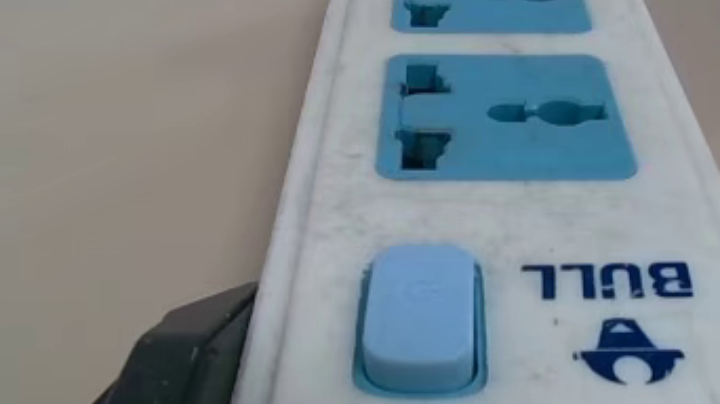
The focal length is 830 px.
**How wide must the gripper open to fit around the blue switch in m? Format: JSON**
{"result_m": 0.011}

